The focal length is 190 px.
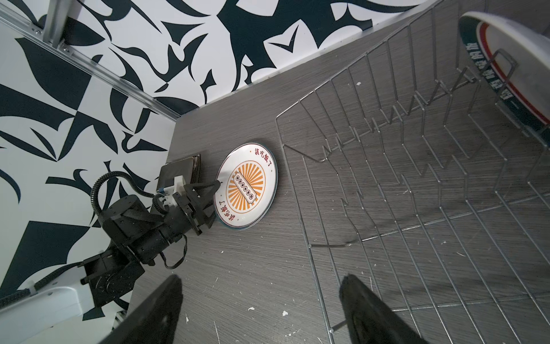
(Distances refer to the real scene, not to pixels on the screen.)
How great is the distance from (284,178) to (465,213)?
274 millimetres

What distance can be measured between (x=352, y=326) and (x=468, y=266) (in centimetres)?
25.0

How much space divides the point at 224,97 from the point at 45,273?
2.393ft

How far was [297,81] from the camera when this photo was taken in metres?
0.477

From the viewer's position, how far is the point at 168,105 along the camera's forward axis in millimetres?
816

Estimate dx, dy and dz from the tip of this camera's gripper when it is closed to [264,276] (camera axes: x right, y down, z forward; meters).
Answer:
(0.004, 0.138, 0.286)

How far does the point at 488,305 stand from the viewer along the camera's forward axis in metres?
0.209

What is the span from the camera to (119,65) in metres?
0.642

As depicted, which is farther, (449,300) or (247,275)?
(247,275)

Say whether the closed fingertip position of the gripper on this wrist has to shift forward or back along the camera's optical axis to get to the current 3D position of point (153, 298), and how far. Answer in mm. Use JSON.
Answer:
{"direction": "back", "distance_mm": 19}

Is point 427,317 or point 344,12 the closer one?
point 427,317

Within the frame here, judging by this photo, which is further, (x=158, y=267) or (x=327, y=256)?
(x=158, y=267)

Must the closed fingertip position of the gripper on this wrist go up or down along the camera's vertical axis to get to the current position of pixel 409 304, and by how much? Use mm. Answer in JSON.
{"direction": "down", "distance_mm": 105}

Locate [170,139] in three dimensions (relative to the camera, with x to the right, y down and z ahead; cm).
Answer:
(-41.4, -14.7, 86.6)

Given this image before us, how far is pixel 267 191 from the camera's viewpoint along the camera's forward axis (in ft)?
1.391

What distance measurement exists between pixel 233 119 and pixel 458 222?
1.737 ft

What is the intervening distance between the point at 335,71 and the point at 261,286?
44.8 cm

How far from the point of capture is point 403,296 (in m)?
0.249

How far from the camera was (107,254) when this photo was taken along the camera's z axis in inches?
14.10

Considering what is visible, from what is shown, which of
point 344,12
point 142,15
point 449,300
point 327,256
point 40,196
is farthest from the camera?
point 40,196

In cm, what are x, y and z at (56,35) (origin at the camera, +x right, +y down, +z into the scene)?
(-56.7, -36.1, 53.1)

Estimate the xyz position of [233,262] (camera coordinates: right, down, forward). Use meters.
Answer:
(-0.067, 0.187, 0.437)

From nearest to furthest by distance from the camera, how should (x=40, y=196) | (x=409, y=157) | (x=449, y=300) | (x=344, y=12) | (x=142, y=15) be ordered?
(x=449, y=300)
(x=409, y=157)
(x=344, y=12)
(x=142, y=15)
(x=40, y=196)

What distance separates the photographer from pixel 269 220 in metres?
0.413

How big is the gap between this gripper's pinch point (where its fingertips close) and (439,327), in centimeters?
27.3

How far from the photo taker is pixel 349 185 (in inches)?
13.03

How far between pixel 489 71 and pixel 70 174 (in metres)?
0.955
